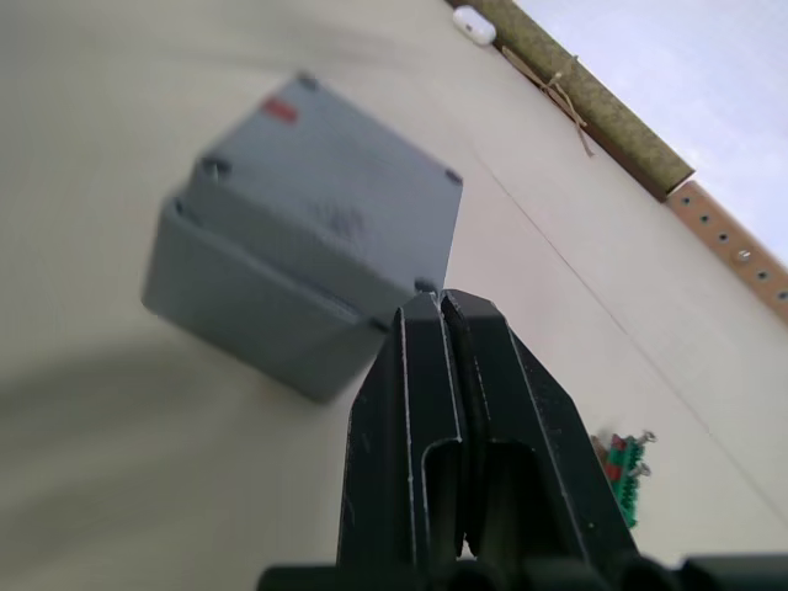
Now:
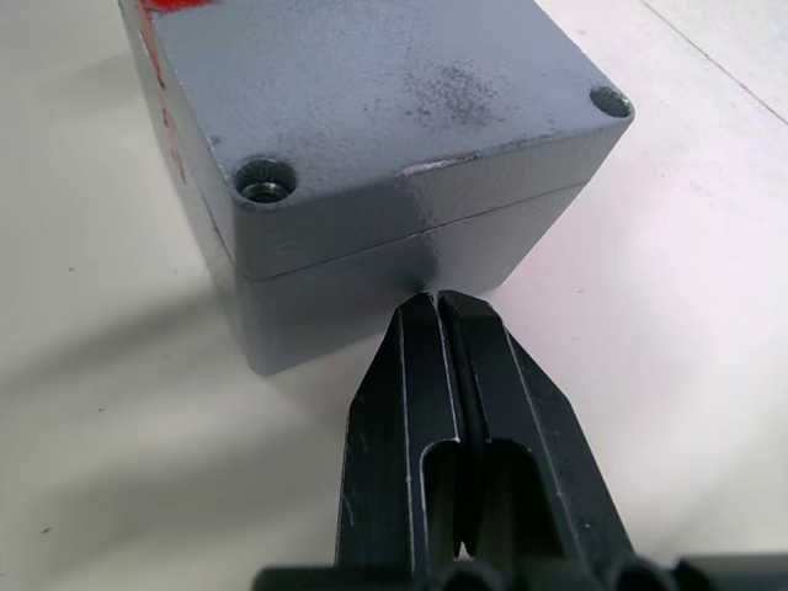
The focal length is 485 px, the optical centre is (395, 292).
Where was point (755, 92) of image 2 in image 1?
[555, 239]
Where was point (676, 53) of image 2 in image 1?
[509, 207]
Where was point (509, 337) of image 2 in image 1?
on the gripper
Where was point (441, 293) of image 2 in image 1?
on the gripper
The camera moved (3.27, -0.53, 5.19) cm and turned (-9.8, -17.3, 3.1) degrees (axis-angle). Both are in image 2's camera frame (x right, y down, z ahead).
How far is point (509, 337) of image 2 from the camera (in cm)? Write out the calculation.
In image 1: it moves with the camera, so can't triangulate
Depth ≈ 8.0 cm
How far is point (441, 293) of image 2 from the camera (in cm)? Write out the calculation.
In image 1: it moves with the camera, so can't triangulate
Depth ≈ 9.6 cm
